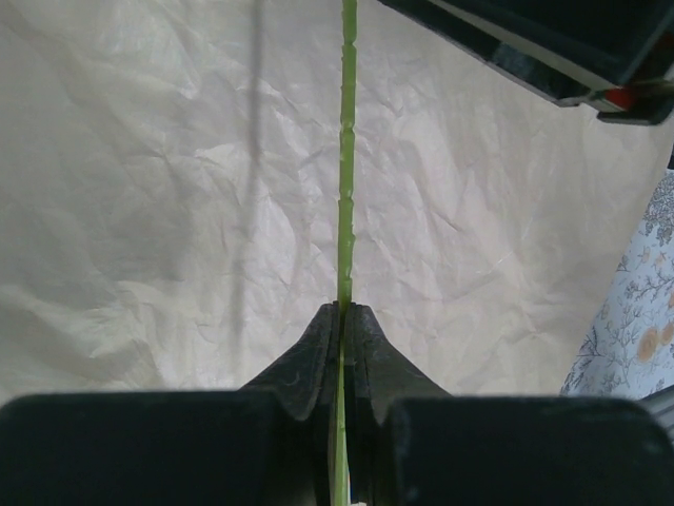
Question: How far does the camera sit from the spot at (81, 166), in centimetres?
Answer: Roughly 16.5 centimetres.

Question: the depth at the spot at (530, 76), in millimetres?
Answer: Roughly 151 millimetres.

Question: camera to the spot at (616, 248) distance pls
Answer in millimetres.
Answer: Roughly 353 millimetres.

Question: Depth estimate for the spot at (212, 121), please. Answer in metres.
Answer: Roughly 0.186 metres.

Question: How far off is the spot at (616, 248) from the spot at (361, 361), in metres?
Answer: Roughly 0.342 metres.

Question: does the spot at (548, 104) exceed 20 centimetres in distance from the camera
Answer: Yep.

